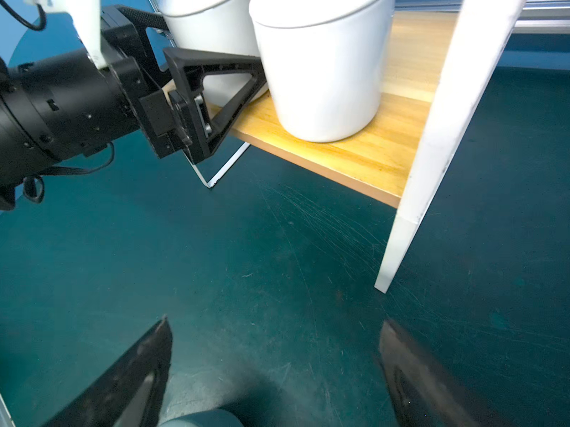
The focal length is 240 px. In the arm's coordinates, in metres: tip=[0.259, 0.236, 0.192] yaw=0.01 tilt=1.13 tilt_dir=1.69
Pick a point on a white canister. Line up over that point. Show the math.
White canister: pixel (321, 40)
Spot straight below the gripper: (311, 376)
Gap right in the image ≈ 0.037 m
Gap up in the image ≈ 0.114 m
Image right, in the arm's axes = (cos(yaw), sin(yaw)) = (cos(0.01), sin(0.01)) = (1.000, 0.010)
Image up, in the arm's axes = (-sin(yaw), cos(yaw)) = (-0.010, 1.000)
Move = gap right × image right + gap up × image up = 0.037 × (1.000, 0.010) + 0.114 × (-0.010, 1.000) = (0.036, 0.114) m
New position = tip + move = (0.259, 0.236) + (0.036, 0.114) = (0.295, 0.350) m
Distance to move = √(0.036² + 0.114²) = 0.120 m
Lined up before moving (within 0.02 m)? 0.120 ≥ 0.02, so no
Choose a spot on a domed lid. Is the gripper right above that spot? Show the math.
Domed lid: pixel (281, 14)
Spot straight below the gripper: (311, 376)
Gap right in the image ≈ 0.019 m (as if seen from straight overhead; perspective puts the point's pixel left of the landing spot)
Gap up in the image ≈ 0.124 m
Image right, in the arm's axes = (cos(yaw), sin(yaw)) = (cos(0.01), sin(0.01)) = (1.000, 0.010)
Image up, in the arm's axes = (-sin(yaw), cos(yaw)) = (-0.010, 1.000)
Move = gap right × image right + gap up × image up = 0.019 × (1.000, 0.010) + 0.124 × (-0.010, 1.000) = (0.018, 0.124) m
New position = tip + move = (0.259, 0.236) + (0.018, 0.124) = (0.277, 0.360) m
Distance to move = √(0.018² + 0.124²) = 0.125 m
Lined up (within 0.02 m)? 0.125 ≥ 0.02, so no
